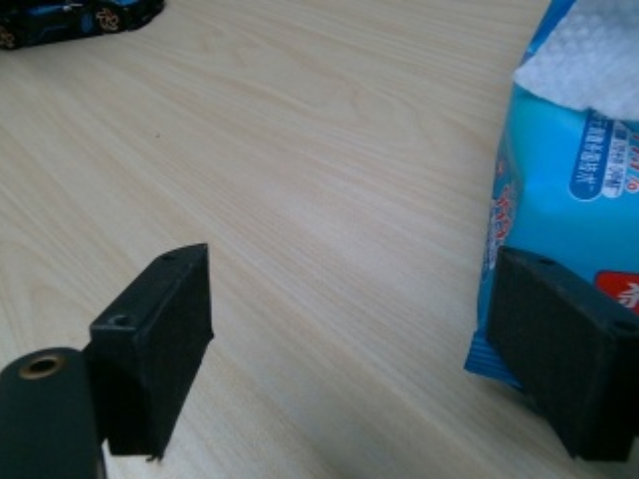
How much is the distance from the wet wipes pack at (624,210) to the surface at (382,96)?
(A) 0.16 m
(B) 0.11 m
A
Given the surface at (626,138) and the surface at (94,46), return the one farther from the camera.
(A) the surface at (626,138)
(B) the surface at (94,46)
B
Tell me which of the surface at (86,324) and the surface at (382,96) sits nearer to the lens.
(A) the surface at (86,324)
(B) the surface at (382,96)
A
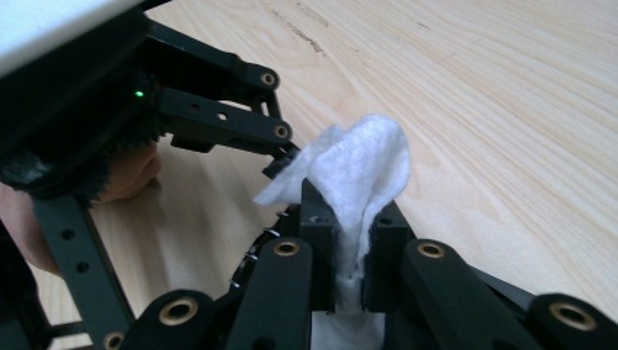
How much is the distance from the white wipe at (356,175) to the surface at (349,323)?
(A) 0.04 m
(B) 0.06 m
A
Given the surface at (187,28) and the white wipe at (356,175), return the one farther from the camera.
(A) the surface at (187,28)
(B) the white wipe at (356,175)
A
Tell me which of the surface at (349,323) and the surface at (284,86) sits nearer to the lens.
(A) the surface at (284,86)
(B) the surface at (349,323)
B
